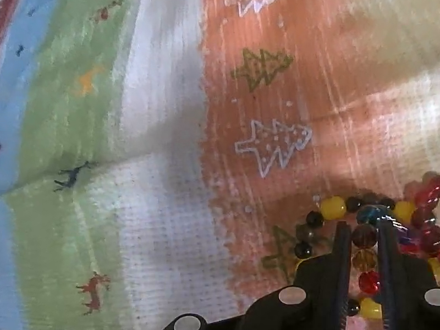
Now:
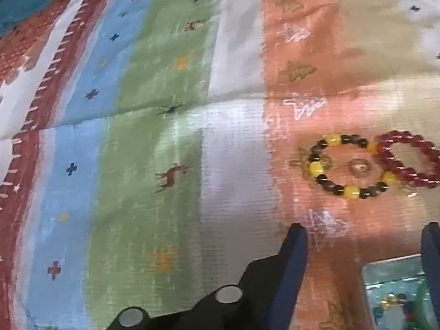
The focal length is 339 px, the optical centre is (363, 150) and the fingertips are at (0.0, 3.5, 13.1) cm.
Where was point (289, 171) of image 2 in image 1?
[264, 280]
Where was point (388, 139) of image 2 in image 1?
[427, 192]
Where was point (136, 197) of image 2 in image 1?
[64, 320]
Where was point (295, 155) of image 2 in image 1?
[269, 245]
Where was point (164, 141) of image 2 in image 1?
[71, 237]
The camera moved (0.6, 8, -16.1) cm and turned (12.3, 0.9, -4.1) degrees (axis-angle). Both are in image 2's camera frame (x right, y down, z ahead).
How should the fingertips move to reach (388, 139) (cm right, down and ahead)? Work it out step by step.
In image 1: (427, 192)
Lens distortion: small
Corrected for the turn = (427, 192) rotated by (-12.3, -0.9, 4.1) degrees = (419, 273)
Parallax in y = 273 - 139 = 134 px
Pixels from centre = 273 - 150 = 123 px
Depth = (focal length · move down - pixels from centre · move ahead) / parallax = (339 · 8 - 123 · (-16.1)) / 134 = (2712 - (-1980.3)) / 134 = 4692.3 / 134 = 35.0 cm
Right of the camera = (x - centre x) · depth / focal length = (388 - 363) · 35.0 / 339 = 2.6 cm
Down from the camera = (y - centre y) · depth / focal length = (139 - 150) · 35.0 / 339 = -1.1 cm
Offset = (right, down, depth) - fingertips = (2.6, -1.1, 35.0) - (0.0, 3.5, 13.1) = (2.6, -4.6, 21.9) cm
Would closing now pinch that exact spot? no
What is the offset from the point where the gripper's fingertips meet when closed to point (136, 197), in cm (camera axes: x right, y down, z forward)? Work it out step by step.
In image 1: (64, 320)
Lens distortion: too large to triangulate
Estimated depth ≈ 26.2 cm
Right of the camera ≈ -21.2 cm
Down from the camera ≈ 4.4 cm
Offset = (right, down, depth) - fingertips = (-21.2, 4.4, 26.2) - (0.0, 3.5, 13.1) = (-21.2, 0.9, 13.1) cm
Would closing now pinch that exact spot? no
